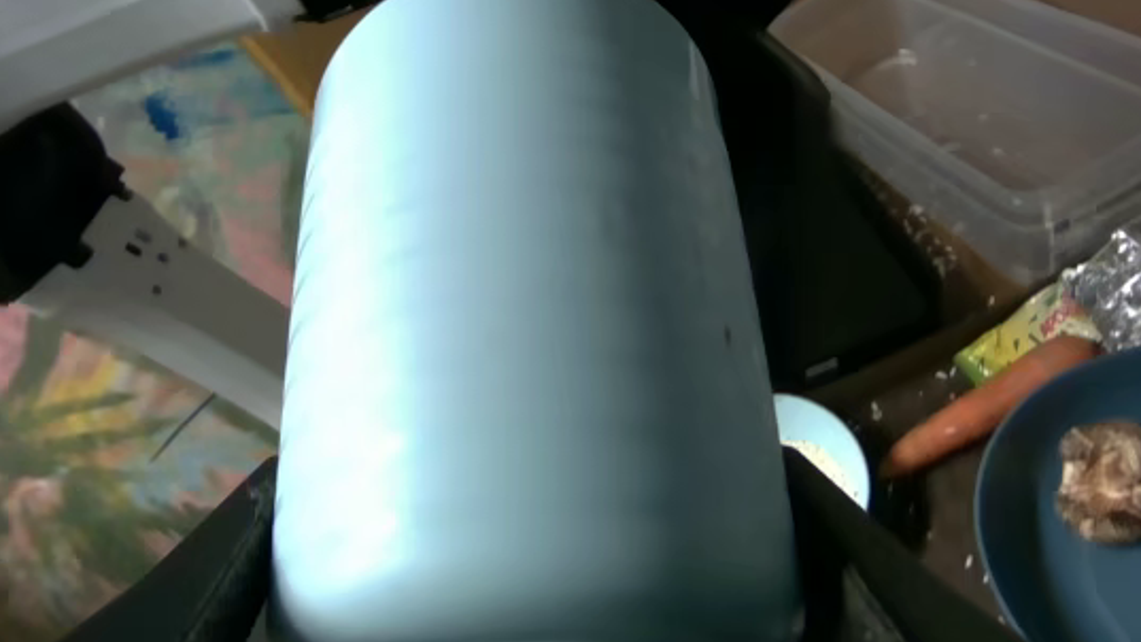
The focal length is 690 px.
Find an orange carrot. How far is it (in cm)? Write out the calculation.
Position in the image: (969, 417)
Edge pixels: (883, 476), (1087, 340)
Span in the image = sqrt((1087 - 883)**2 + (476 - 340)**2) = 245 px
True span ~ 13.7 cm
Depth = focal length * true span / span in the image = 690 * 13.7 / 245 = 38.6 cm
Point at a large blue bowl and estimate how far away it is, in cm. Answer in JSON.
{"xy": [1084, 592], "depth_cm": 33.6}
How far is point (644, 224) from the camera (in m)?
0.077
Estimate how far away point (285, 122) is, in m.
0.941
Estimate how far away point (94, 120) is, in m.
0.866
